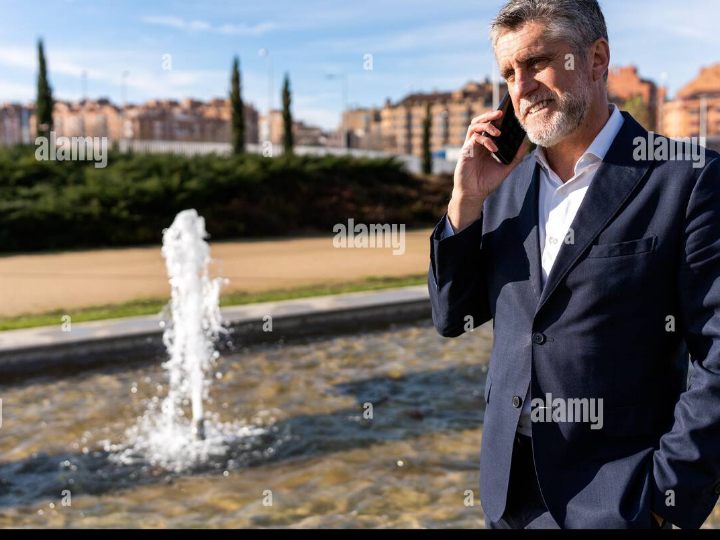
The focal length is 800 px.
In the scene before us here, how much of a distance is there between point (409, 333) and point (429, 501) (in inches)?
179

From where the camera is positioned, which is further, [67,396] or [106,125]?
[106,125]

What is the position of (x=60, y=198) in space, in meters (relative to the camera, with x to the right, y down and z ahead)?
(-7.66, -1.82, 20.44)

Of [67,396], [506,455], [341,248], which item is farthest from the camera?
[341,248]

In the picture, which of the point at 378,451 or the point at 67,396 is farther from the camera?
the point at 67,396

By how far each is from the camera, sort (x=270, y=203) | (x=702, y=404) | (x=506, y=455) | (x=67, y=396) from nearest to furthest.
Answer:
(x=702, y=404) < (x=506, y=455) < (x=67, y=396) < (x=270, y=203)

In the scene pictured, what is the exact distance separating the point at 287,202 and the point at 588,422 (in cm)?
2400

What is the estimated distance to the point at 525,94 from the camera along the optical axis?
7.23 feet

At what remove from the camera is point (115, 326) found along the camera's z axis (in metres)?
8.86

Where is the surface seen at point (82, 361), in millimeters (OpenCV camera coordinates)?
(-2871, 952, 8277)

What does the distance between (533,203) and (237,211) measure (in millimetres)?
21599

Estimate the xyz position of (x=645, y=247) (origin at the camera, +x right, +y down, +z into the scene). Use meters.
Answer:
(0.75, -0.06, 2.08)

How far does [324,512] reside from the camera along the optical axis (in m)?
5.15

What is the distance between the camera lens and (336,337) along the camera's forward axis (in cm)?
957

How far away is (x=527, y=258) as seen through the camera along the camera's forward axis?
2321mm

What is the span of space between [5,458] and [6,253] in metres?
13.4

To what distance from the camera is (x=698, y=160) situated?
81.8 inches

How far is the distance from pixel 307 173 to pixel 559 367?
26.0 metres

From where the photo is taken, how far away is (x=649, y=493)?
2.05 m

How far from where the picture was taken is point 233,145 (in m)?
35.1

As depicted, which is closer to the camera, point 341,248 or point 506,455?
point 506,455

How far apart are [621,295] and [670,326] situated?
162 millimetres
